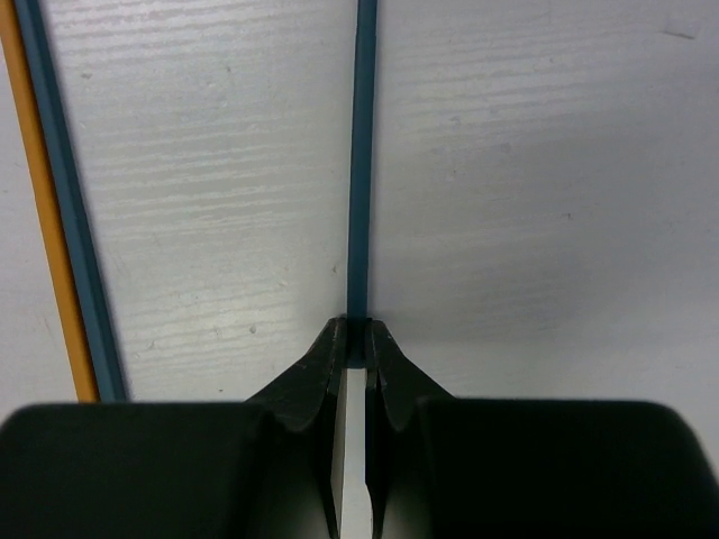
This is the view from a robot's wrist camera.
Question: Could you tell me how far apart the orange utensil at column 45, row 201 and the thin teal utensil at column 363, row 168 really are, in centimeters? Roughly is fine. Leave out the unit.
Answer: 10

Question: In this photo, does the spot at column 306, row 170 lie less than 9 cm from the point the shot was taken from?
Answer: No.

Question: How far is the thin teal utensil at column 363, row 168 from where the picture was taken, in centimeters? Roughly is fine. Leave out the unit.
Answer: 13

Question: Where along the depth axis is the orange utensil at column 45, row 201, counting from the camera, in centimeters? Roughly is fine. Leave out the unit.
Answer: 13

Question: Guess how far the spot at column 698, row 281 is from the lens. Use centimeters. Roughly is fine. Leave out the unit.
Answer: 14

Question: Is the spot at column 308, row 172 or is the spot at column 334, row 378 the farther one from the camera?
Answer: spot at column 308, row 172

